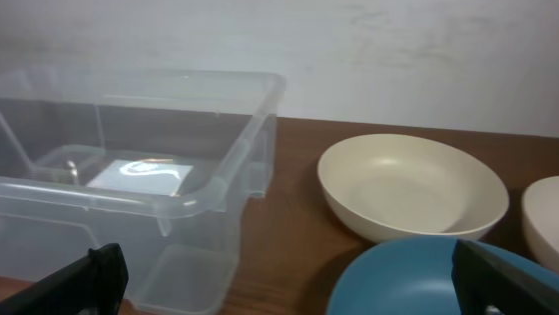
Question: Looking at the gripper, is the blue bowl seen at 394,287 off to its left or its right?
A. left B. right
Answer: B

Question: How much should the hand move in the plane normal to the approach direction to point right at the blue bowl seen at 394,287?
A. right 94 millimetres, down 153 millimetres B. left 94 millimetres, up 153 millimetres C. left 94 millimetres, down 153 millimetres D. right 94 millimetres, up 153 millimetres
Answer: A

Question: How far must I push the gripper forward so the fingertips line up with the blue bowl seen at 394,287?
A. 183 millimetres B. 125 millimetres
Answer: B

